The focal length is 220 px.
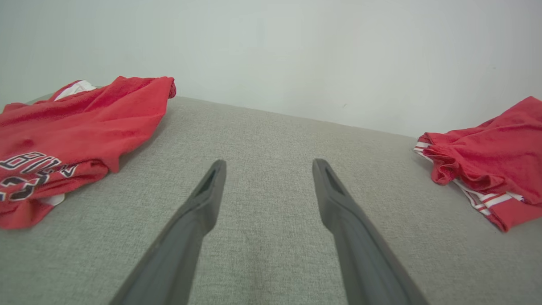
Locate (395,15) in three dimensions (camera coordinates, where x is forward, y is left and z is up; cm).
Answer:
(49.0, -28.6, 31.4)

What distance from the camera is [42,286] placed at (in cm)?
11.5

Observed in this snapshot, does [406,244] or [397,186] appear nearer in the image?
[406,244]

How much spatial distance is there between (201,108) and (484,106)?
786 millimetres

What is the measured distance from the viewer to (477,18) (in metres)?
0.498

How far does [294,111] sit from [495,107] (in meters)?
0.603

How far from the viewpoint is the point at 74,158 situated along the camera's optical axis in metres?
0.161

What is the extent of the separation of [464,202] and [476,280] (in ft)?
0.436

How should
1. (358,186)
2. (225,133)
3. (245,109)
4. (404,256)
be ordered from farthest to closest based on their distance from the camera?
(245,109) → (225,133) → (358,186) → (404,256)

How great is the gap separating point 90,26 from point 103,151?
466 mm

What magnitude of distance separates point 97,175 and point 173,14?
16.84 inches

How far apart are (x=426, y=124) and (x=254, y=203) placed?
2.153 ft

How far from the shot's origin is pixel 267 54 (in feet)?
1.685

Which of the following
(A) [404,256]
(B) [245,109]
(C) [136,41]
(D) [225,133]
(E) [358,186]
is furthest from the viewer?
(C) [136,41]

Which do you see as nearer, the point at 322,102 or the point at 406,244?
the point at 406,244

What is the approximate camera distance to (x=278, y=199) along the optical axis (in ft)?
0.678

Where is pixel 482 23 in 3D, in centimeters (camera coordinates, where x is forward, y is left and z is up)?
(50.4, -51.7, 31.6)

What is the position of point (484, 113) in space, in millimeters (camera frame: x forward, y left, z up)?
(621, -635, 118)

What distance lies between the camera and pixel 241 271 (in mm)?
149

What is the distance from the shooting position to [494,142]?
30.4cm

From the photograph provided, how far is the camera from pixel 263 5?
0.465 meters

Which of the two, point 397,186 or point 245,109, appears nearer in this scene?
point 397,186

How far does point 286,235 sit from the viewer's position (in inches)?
7.02
